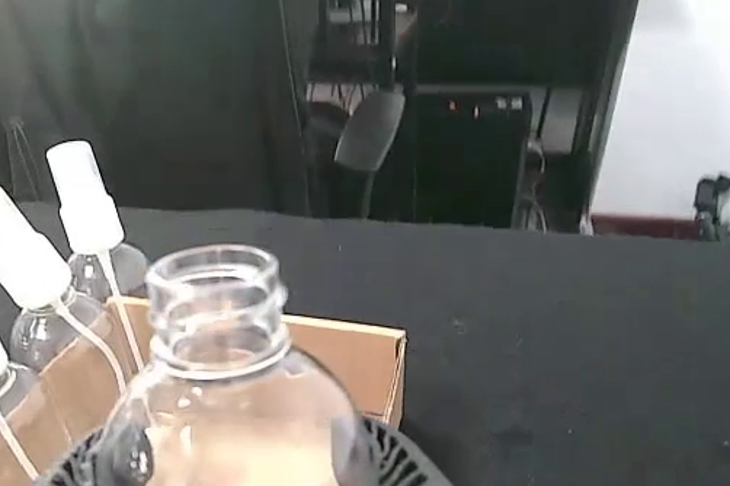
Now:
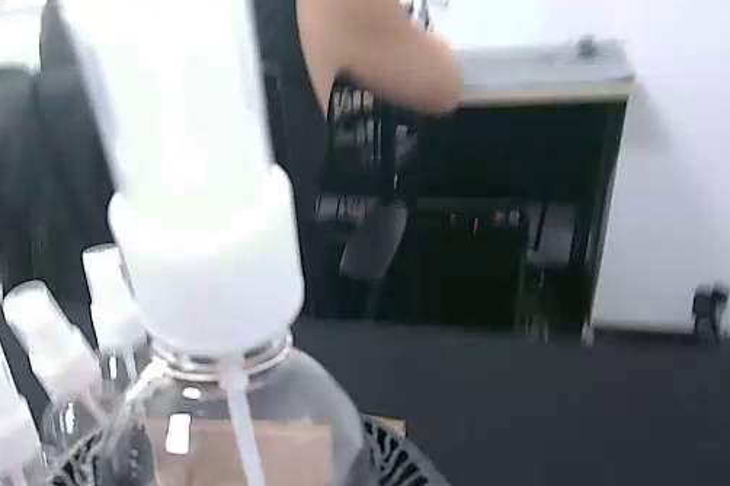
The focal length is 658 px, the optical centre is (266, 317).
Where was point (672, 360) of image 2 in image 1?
[688, 259]
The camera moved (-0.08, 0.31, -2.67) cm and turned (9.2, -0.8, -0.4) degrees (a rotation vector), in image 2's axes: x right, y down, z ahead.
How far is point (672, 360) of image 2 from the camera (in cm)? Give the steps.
Same point in image 1: (688, 259)
Lens distortion: small
With the camera's turn undone = (688, 259) rotated by (-9.2, 0.8, 0.4) degrees = (701, 368)
Shift in x = 701 - 672 = 29 px
Pixels from centre = 701 - 266 = 435 px
Depth = (focal length * move right - pixels from centre * move ahead) / shift = (658 * (-0.08) - 435 * (-2.67)) / 29 = (-52.64 - (-1161.45)) / 29 = 1108.81 / 29 = 38.2 cm
